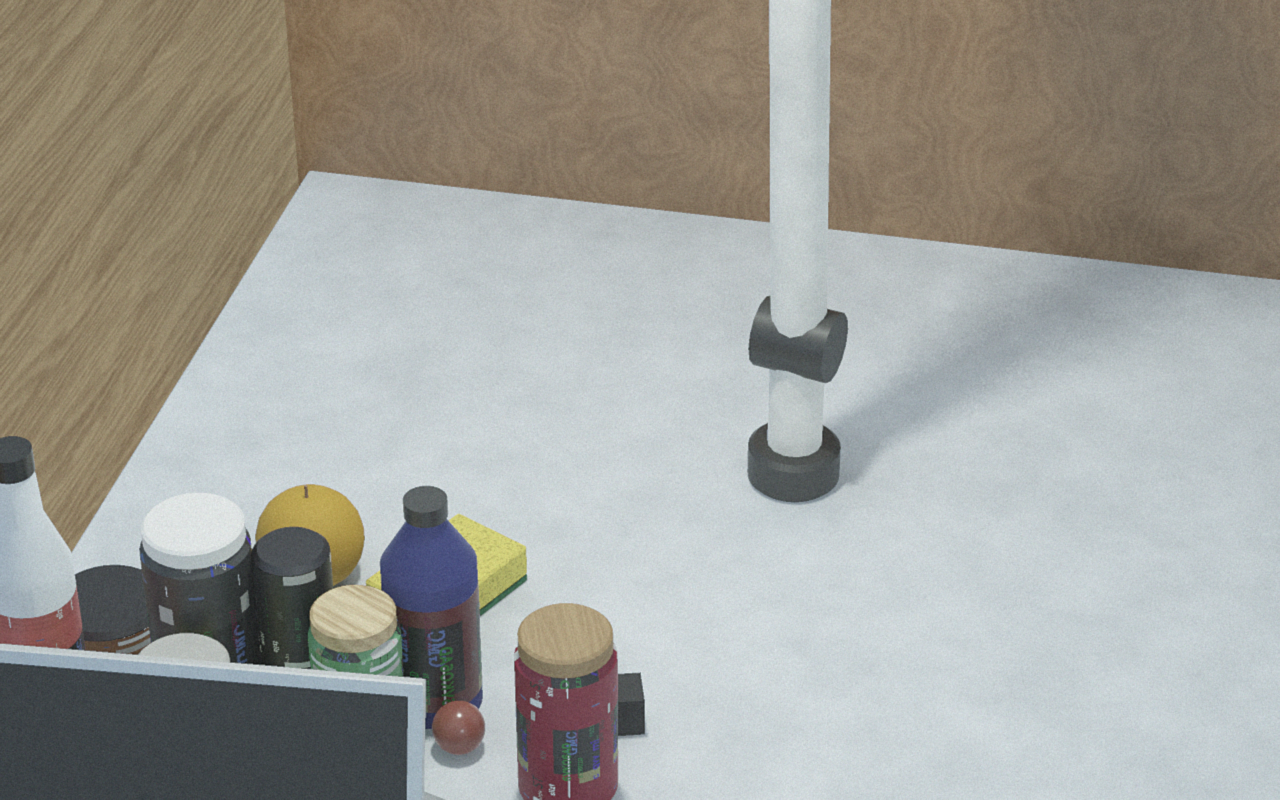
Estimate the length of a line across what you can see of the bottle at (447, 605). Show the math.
Real span: about 5.6 cm
Opposite edges: (396, 609), (478, 603)
Span in pixels = sqrt((478 - 396)^2 + (609 - 603)^2) = 82 px
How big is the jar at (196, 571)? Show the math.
Real span: about 9.6 cm
Opposite edges: (190, 493), (202, 634)
Span in pixels = sqrt((202 - 190)^2 + (634 - 493)^2) = 142 px
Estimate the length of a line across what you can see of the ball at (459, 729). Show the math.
Real span: about 3.6 cm
Opposite edges: (459, 701), (459, 754)
Span in pixels = 754 - 701 = 53 px
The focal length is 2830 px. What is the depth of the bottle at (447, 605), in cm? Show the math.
Depth = focal length * real span / span in pixels = 2830 * 5.6 / 82 = 193.3 cm
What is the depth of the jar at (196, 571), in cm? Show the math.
Depth = focal length * real span / span in pixels = 2830 * 9.6 / 142 = 191.3 cm
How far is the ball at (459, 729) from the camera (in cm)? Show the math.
Depth = focal length * real span / span in pixels = 2830 * 3.6 / 53 = 192.2 cm
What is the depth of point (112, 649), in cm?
198.6
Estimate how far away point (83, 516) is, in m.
3.409
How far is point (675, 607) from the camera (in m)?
2.060
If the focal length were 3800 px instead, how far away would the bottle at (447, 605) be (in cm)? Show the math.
Depth = focal length * real span / span in pixels = 3800 * 5.6 / 82 = 259.5 cm
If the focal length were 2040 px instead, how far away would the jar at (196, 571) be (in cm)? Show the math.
Depth = focal length * real span / span in pixels = 2040 * 9.6 / 142 = 137.9 cm
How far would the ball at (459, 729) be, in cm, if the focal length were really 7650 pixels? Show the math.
Depth = focal length * real span / span in pixels = 7650 * 3.6 / 53 = 519.6 cm
